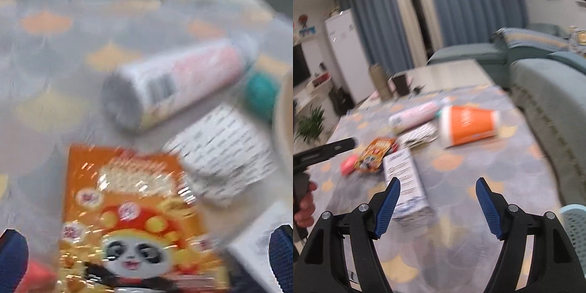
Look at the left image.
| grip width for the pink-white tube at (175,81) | 4.9 centimeters |
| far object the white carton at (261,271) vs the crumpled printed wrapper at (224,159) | the crumpled printed wrapper |
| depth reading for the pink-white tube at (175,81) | 23.9 centimeters |
